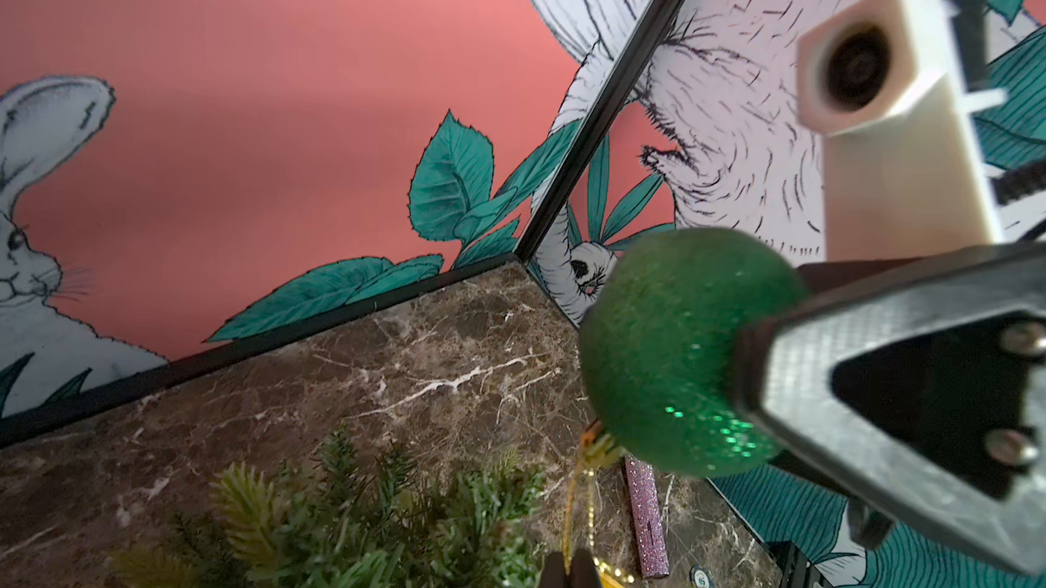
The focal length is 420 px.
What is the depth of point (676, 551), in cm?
62.5
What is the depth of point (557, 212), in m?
0.821
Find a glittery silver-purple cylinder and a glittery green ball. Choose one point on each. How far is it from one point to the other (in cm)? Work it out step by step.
Glittery silver-purple cylinder: pixel (644, 491), depth ~ 62.2 cm
Glittery green ball: pixel (698, 282), depth ~ 8.3 cm
Offset in the image plane ~ 24.4 cm
Depth offset = 62.2 - 8.3 = 53.9 cm
Straight-line distance = sqrt(offset in the image plane**2 + depth offset**2) = sqrt(24.4**2 + 53.9**2) = 59.2 cm
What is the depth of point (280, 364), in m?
0.495
